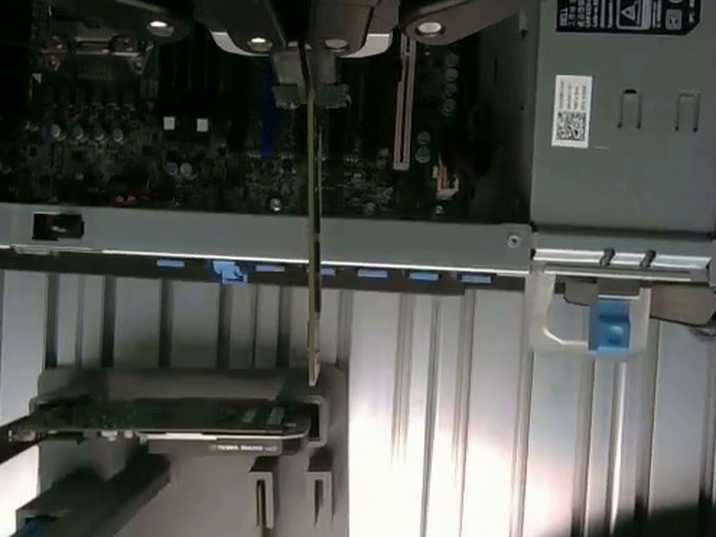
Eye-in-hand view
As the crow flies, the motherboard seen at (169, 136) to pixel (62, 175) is 0.07 m.
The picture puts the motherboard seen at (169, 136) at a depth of 0.36 m.
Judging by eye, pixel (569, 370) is 0.37 m from the camera.
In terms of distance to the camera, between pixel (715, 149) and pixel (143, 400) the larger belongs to pixel (143, 400).
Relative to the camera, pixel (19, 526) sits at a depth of 0.33 m.
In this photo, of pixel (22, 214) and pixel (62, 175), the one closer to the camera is pixel (22, 214).
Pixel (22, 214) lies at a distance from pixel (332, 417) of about 0.22 m.
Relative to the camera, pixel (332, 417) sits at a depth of 0.37 m.
